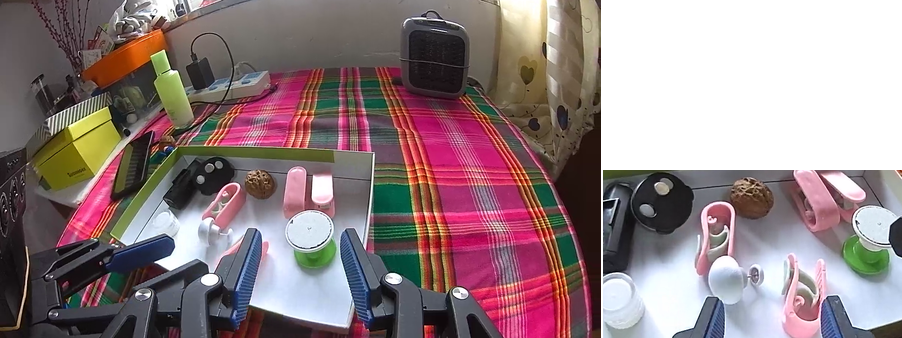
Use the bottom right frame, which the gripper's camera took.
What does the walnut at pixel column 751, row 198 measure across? About 30 millimeters.
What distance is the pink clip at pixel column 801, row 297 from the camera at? Estimated at 157 millimeters.
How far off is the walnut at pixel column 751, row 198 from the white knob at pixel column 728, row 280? Approximately 62 millimeters.
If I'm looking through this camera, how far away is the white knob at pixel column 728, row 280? It's 154 millimeters away.
